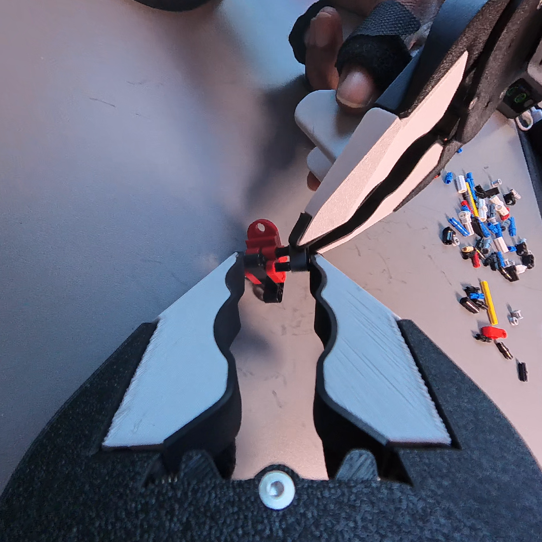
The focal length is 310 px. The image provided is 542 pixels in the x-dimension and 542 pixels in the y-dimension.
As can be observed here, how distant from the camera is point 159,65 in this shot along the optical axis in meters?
0.18

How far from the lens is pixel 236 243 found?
17.0cm

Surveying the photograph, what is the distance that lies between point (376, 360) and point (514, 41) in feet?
0.54

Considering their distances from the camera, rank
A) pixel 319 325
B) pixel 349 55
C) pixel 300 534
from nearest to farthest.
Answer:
1. pixel 300 534
2. pixel 319 325
3. pixel 349 55

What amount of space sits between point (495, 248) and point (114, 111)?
0.35 meters

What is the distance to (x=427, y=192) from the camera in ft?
0.93

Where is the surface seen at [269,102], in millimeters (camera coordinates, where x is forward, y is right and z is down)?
(219, 0, -113)

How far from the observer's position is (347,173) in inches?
5.20

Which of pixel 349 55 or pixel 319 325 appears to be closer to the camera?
pixel 319 325

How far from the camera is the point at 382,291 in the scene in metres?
0.21

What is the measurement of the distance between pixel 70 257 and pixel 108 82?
9.5 cm

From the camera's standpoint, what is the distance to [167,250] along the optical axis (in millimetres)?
151

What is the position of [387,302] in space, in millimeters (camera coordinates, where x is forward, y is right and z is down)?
(211, 81, 23)

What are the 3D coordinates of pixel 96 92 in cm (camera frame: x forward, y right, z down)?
(16.1, -8.4, -8.6)

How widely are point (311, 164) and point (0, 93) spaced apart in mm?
145

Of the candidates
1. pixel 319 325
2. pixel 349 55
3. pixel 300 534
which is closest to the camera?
pixel 300 534

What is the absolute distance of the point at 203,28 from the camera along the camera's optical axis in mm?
211

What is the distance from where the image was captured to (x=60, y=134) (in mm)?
146

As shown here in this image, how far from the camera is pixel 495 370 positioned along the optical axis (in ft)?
0.81

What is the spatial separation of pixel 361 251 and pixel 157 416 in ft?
0.58
